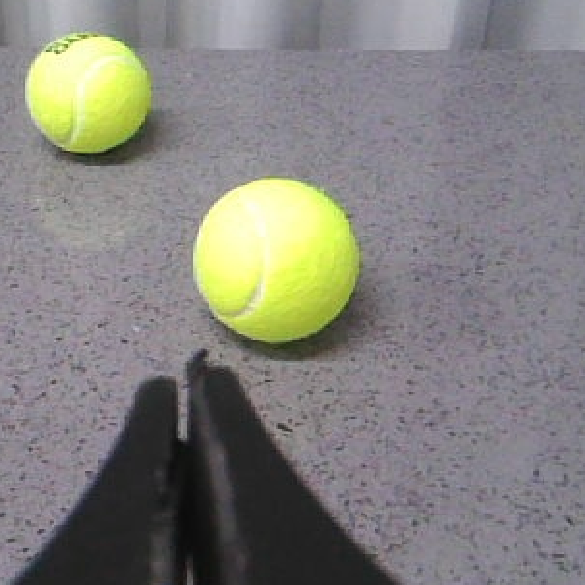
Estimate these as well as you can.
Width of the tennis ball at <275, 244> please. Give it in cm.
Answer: The tennis ball at <275, 244>: about 6.6 centimetres.
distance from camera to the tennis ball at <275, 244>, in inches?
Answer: I'd say 14.3 inches.
